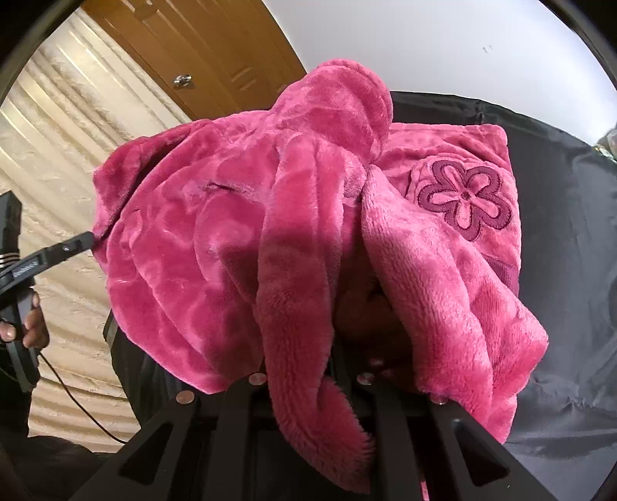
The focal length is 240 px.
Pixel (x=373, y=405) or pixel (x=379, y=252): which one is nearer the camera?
Pixel (x=373, y=405)
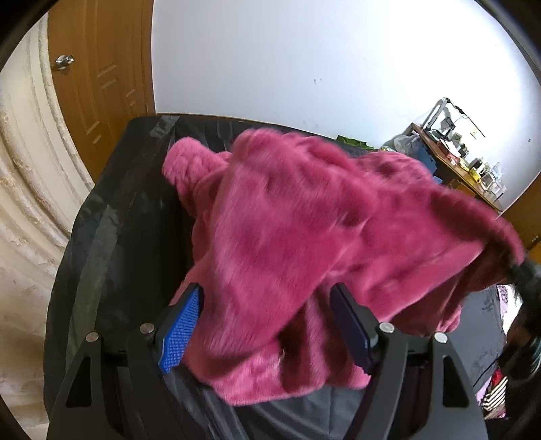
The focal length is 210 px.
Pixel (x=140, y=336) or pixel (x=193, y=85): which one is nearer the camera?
Pixel (x=140, y=336)
